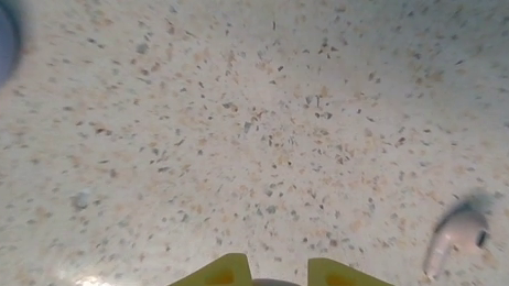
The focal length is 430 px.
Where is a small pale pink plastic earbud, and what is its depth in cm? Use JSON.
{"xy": [464, 232], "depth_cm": 16.3}
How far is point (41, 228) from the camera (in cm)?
18.7
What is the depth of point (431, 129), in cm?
17.3
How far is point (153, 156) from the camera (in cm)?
18.2
